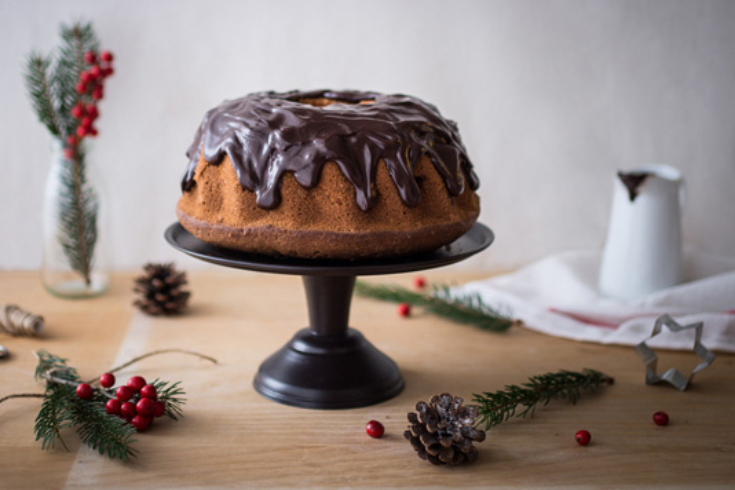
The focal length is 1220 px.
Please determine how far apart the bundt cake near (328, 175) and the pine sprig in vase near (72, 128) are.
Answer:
401 mm
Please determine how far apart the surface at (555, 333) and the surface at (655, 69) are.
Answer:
370 mm
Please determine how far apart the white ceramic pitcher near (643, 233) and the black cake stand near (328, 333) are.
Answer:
348 mm
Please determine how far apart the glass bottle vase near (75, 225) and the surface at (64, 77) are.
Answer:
150 mm
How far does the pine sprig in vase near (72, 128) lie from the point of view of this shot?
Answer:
1238 mm
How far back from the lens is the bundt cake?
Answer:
938 mm
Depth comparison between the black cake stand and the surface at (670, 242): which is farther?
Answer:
the surface at (670, 242)
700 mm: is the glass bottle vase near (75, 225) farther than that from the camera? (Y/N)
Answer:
Y
